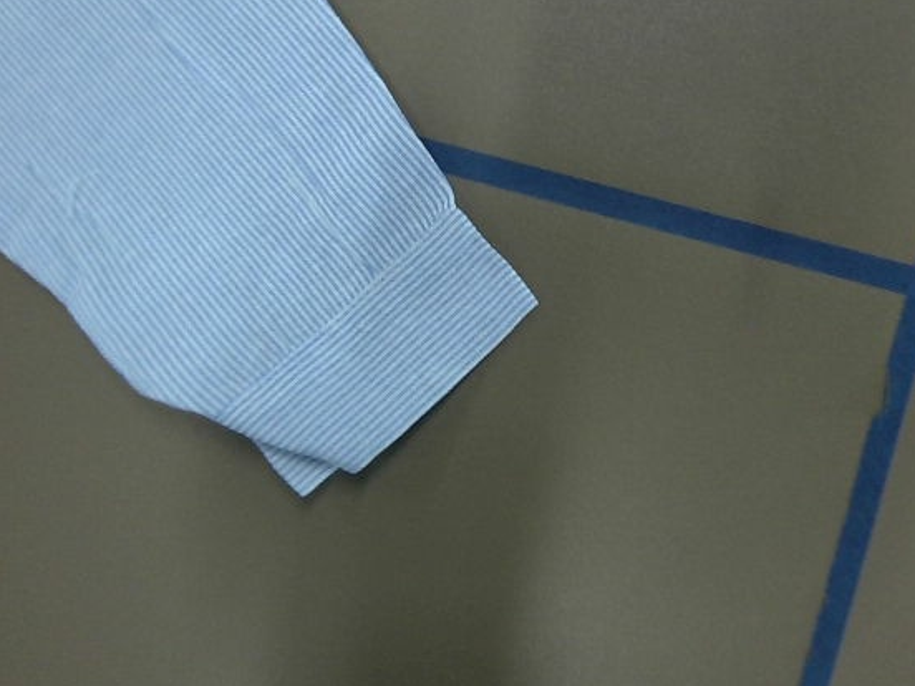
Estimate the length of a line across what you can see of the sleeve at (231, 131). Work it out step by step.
Physical size ≈ 13.4 cm
Edge pixels: (48, 286), (346, 34)
Size in the image = √((346 - 48)² + (286 - 34)²) = 390 px
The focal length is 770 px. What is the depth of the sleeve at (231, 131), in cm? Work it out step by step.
Depth = focal length · physical size / size in the image = 770 · 13.4 / 390 = 26.5 cm
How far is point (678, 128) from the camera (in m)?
0.256
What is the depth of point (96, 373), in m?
0.266
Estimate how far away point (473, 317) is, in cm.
25.5
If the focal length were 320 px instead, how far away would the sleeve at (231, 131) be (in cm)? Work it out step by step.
Depth = focal length · physical size / size in the image = 320 · 13.4 / 390 = 11.0 cm
